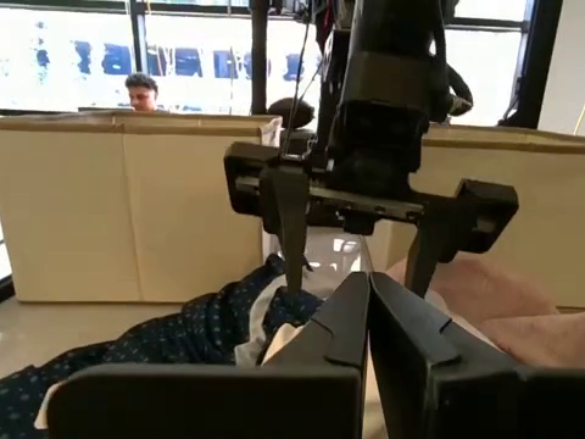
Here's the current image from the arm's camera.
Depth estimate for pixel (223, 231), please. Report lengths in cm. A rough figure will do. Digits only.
46

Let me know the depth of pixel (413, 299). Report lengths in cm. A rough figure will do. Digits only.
8

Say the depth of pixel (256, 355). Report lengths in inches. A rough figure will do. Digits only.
12

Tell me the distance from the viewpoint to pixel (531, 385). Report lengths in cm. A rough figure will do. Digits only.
3

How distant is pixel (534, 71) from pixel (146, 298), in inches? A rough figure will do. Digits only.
28

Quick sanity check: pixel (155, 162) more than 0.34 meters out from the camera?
yes

